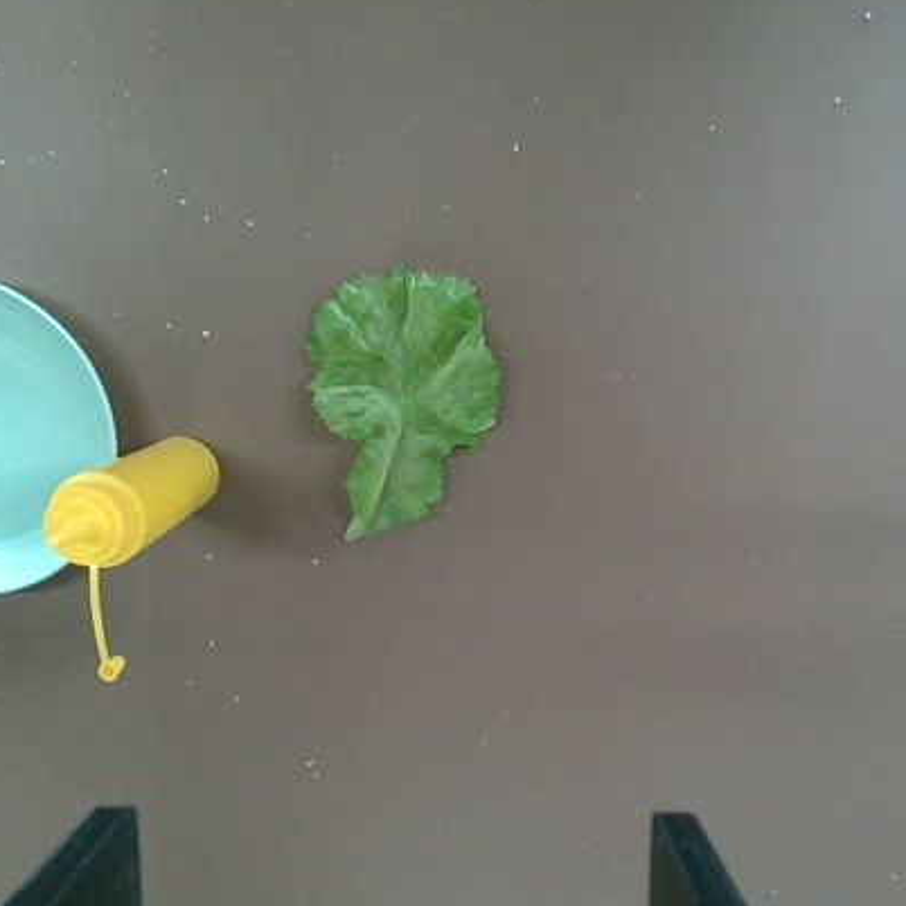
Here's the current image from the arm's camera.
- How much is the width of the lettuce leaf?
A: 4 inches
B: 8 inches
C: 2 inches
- A
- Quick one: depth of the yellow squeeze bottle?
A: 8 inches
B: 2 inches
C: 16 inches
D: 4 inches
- C
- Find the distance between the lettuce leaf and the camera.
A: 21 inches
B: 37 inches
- A
